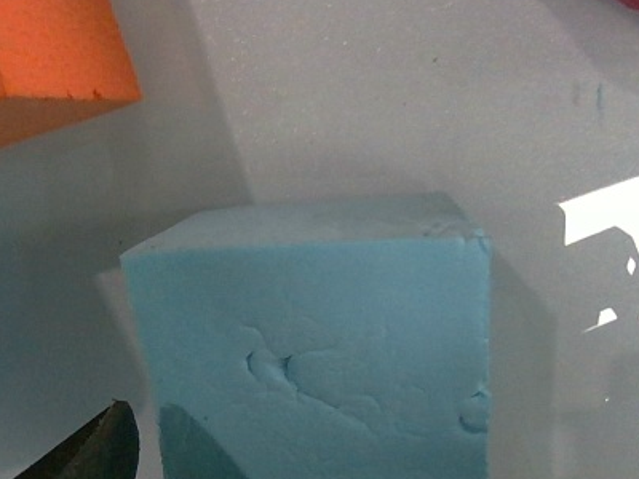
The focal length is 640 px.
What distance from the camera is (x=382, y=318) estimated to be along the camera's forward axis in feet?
0.339

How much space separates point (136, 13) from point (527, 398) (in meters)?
0.143

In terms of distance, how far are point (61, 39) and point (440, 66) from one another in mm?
86

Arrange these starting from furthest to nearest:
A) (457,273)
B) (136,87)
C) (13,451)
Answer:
(13,451)
(136,87)
(457,273)

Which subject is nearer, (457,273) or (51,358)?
(457,273)

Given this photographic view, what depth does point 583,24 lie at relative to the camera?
0.156 metres

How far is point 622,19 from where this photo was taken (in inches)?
6.10

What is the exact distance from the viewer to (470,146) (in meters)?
0.162

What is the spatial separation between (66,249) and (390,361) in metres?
0.108

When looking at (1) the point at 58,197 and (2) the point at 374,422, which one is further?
(1) the point at 58,197

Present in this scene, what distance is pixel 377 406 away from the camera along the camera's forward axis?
0.105 m

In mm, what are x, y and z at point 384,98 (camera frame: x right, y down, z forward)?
(16, -35, 162)

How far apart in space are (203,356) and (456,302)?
0.141 feet

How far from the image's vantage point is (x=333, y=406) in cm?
10.6

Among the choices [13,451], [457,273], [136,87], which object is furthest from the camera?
[13,451]

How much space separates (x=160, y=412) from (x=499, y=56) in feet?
0.376

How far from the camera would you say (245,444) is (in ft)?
0.356

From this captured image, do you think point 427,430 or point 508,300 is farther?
point 508,300

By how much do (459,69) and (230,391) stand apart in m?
0.099

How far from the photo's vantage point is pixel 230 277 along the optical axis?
0.105 meters

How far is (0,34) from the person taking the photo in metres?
0.106

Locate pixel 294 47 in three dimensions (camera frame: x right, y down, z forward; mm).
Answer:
(-6, -47, 163)

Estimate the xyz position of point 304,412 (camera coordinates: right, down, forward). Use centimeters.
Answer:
(-0.3, 3.0, 10.7)
